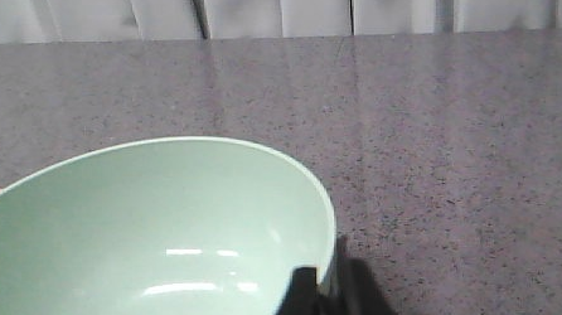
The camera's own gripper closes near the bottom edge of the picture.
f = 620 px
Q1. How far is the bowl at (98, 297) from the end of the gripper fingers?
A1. 29.0 centimeters

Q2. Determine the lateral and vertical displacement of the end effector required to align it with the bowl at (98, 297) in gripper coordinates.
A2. left 13.4 centimeters and down 14.4 centimeters

